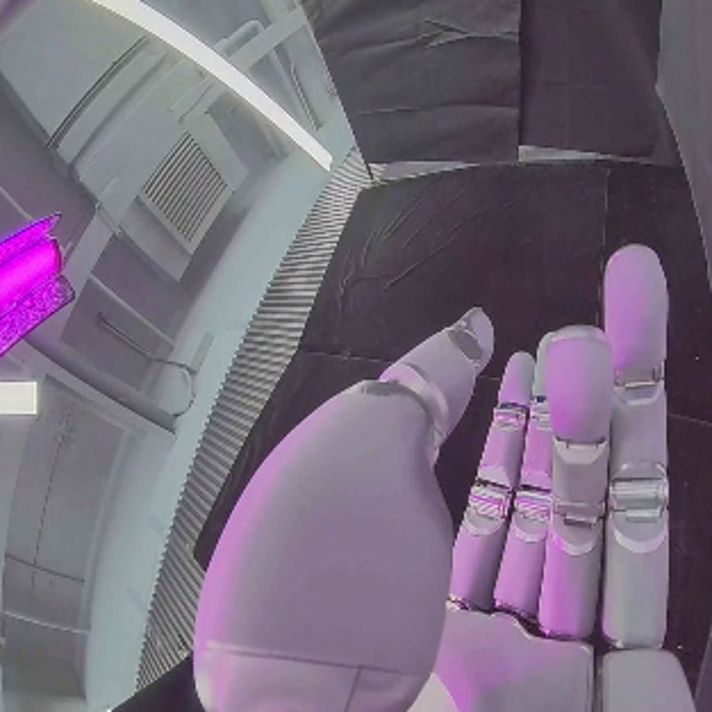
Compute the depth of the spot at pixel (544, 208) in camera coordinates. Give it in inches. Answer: About 35.1 inches.
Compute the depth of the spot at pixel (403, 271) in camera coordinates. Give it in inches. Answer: About 44.2 inches.
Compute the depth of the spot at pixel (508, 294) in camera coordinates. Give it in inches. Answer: About 32.5 inches.
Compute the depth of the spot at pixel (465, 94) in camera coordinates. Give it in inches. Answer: About 39.9 inches.
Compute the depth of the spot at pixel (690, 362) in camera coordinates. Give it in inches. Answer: About 18.2 inches.
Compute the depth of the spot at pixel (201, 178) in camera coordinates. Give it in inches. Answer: About 80.6 inches.
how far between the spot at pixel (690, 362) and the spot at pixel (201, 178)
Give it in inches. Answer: About 105.7 inches.
